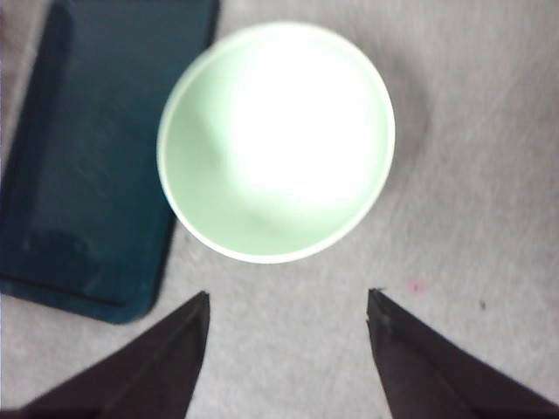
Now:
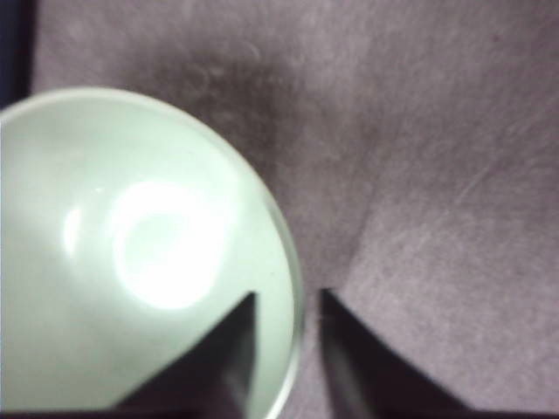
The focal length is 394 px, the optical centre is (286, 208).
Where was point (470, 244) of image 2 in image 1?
[502, 136]
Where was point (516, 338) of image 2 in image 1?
[543, 199]
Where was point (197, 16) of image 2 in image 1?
[317, 13]
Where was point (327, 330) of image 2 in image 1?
on the gripper
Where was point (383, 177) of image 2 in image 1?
[438, 97]
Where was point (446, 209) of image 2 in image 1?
[483, 114]
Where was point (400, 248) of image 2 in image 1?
[453, 142]
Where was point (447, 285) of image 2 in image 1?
[488, 165]
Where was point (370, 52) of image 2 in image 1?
[426, 24]
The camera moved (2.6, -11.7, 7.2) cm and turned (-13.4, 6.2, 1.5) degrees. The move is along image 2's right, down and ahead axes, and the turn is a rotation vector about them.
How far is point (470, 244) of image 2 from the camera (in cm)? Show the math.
In image 1: (502, 136)
Lens distortion: small
Corrected for the turn = (502, 136) rotated by (13.4, -6.2, -1.5) degrees = (460, 36)
Parallax in y = 36 − 244 = -208 px
Pixels from centre = 36 − 208 = -172 px
Depth = (focal length × move down − pixels from centre × move ahead) / parallax = (394 × (-11.7) − (-172) × 7.2) / (-208) = (-4609.8 − (-1238.4)) / (-208) = -3371.4 / (-208) = 16.2 cm
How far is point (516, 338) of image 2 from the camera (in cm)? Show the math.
In image 1: (543, 199)
Lens distortion: small
Corrected for the turn = (543, 199) rotated by (13.4, -6.2, -1.5) degrees = (492, 102)
Parallax in y = 102 − 338 = -236 px
Pixels from centre = 102 − 208 = -106 px
Depth = (focal length × move down − pixels from centre × move ahead) / parallax = (394 × (-11.7) − (-106) × 7.2) / (-236) = (-4609.8 − (-763.2)) / (-236) = -3846.6 / (-236) = 16.3 cm
